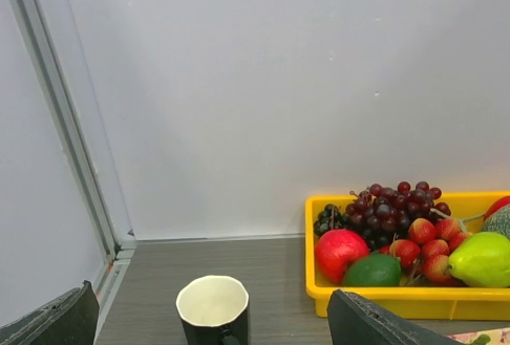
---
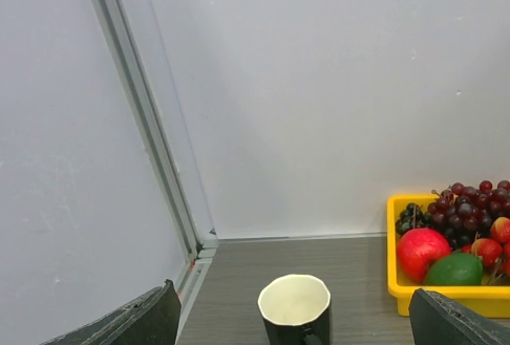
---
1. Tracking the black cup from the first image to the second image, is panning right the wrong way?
No
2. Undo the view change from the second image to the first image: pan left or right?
Left
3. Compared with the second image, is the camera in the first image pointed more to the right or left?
Right
